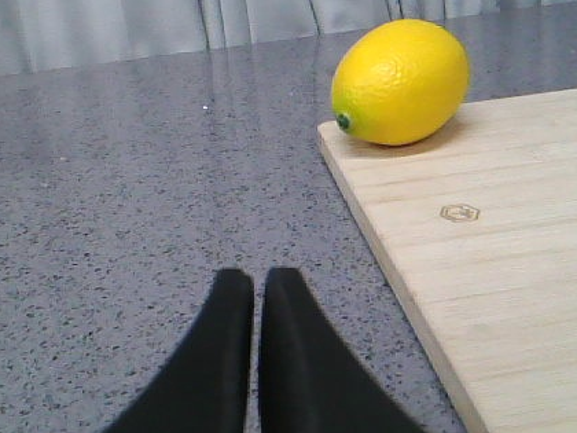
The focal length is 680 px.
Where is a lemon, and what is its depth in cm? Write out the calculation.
Location: (403, 81)
Opposite edges: (333, 83), (469, 83)
Apparent size = 469 - 333 = 136 px
Physical size: about 7.5 cm
Depth = focal length * physical size / apparent size = 680 * 7.5 / 136 = 37.5 cm
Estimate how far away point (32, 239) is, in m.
0.36
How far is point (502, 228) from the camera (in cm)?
28.9
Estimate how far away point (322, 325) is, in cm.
9.3
